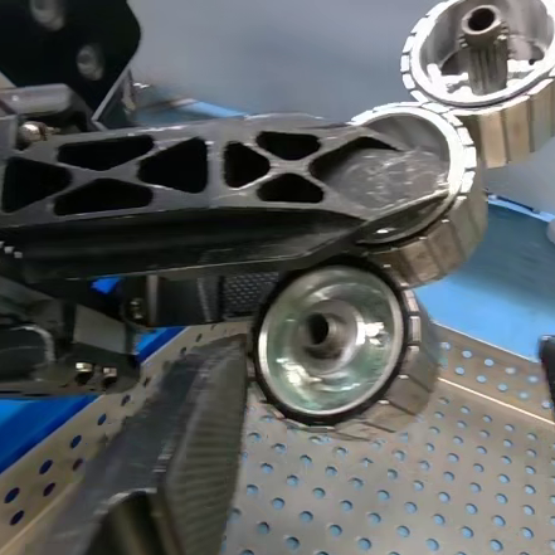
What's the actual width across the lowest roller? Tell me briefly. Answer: About 3.8 centimeters across.
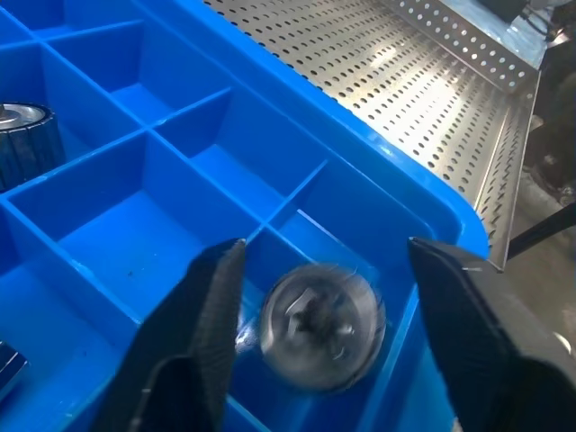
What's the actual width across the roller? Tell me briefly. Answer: About 3.6 centimeters across.
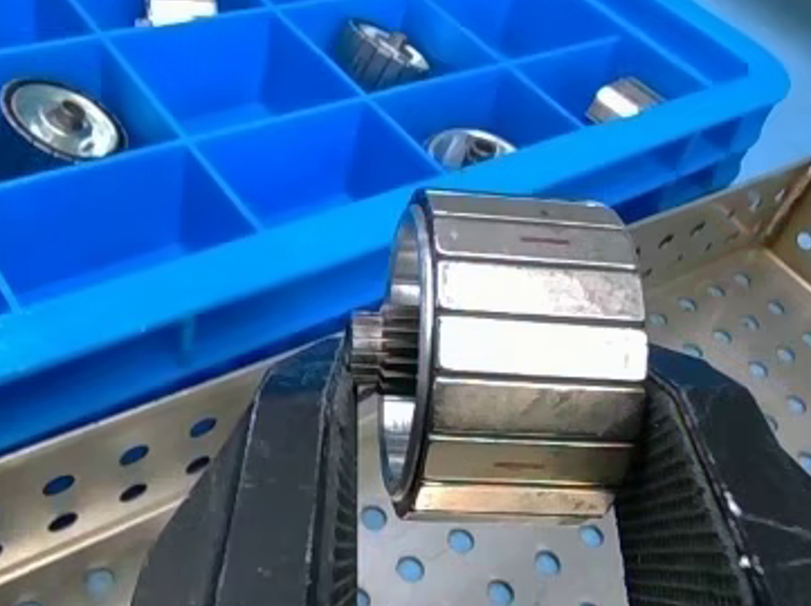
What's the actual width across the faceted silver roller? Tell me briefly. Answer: About 3.1 centimeters across.
